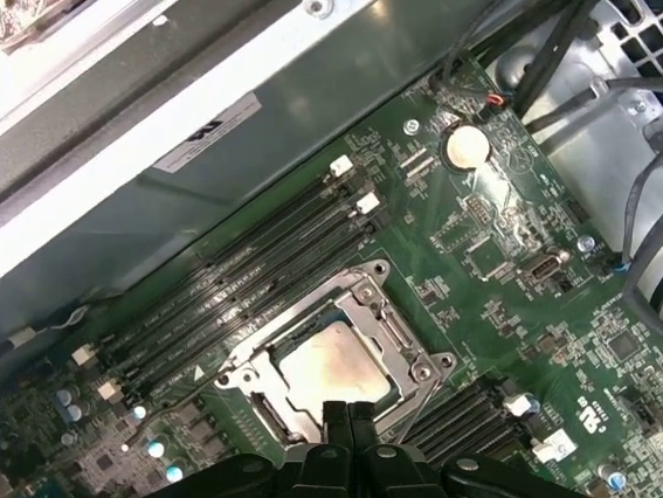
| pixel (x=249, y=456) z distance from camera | 11 cm |
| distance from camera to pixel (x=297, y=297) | 22 cm |
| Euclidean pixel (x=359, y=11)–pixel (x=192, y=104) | 3 cm |
